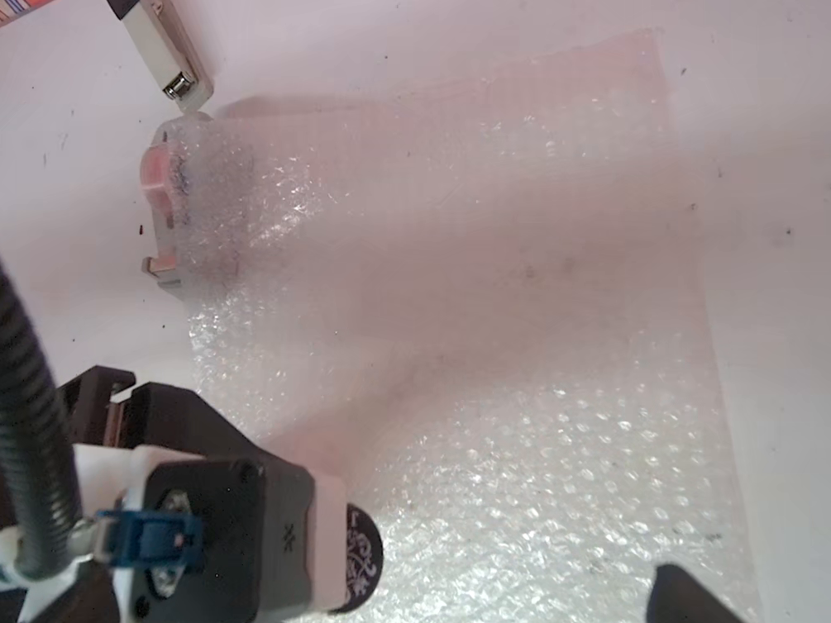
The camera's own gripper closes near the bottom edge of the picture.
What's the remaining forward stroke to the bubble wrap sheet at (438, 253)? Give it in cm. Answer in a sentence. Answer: Counting only the direction the gripper points, the bubble wrap sheet at (438, 253) is ahead of the jaw tips by 24.5 centimetres.
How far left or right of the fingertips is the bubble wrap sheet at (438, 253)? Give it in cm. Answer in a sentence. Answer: The lateral move that lines the hand up with the bubble wrap sheet at (438, 253) is 2.5 centimetres to the right.
